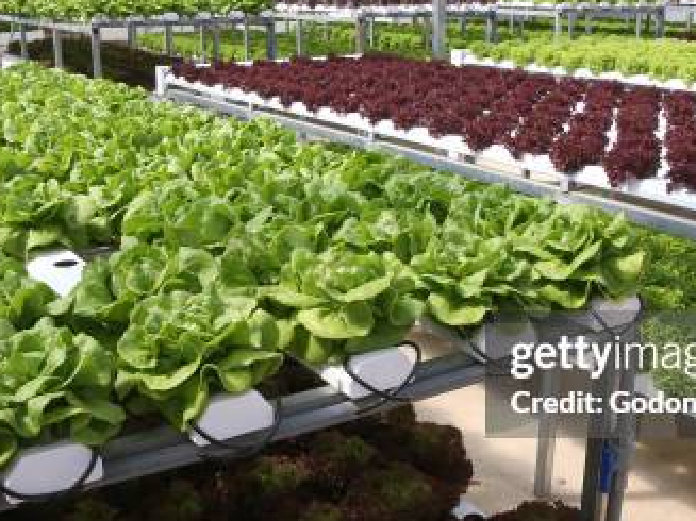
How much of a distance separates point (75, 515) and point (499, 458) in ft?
8.70

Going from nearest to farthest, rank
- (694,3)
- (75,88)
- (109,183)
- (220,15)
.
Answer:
(109,183)
(75,88)
(220,15)
(694,3)

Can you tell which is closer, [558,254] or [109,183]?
[558,254]

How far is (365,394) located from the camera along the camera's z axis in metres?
2.02

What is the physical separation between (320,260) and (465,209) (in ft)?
2.09

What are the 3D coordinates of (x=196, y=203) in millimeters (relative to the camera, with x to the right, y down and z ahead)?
(-453, -173, 2772)

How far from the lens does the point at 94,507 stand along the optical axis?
247 cm

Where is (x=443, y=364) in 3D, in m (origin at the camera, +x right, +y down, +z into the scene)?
(0.23, 0.25, 2.22)

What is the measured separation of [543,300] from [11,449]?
1279 millimetres

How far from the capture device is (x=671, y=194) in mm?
3724

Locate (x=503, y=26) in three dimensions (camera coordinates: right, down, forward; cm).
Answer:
(340, -512, 1992)

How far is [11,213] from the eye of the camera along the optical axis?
2.87 m

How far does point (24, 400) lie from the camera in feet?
5.61

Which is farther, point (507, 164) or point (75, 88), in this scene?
point (75, 88)

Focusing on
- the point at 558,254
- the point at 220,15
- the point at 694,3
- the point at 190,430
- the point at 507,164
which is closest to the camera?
the point at 190,430

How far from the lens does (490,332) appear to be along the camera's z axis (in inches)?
86.9

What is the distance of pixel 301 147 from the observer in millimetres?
3742

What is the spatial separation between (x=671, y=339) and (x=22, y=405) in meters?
3.17

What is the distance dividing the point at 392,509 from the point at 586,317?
29.9 inches

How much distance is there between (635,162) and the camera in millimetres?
3837

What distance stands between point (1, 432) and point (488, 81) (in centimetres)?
510

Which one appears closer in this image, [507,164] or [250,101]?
[507,164]

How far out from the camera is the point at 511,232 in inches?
99.9
